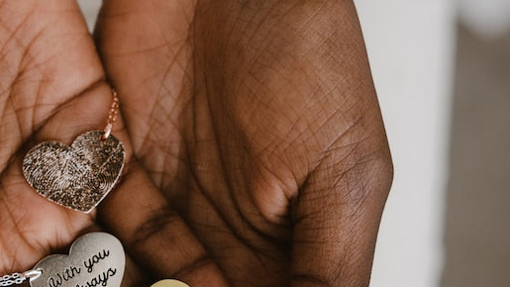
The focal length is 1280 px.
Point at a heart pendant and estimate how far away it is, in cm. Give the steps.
Pixel: (75, 169)
Edge pixels: (25, 178), (124, 160)
Size in the image = √((124 − 25)² + (178 − 160)²) = 101 px
Actual size ≈ 2.6 cm
Depth = focal length × actual size ÷ size in the image = 1280 × 2.6 ÷ 101 = 33.0 cm
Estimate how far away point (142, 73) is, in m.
0.353
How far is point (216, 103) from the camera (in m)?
0.333
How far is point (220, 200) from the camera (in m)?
0.327
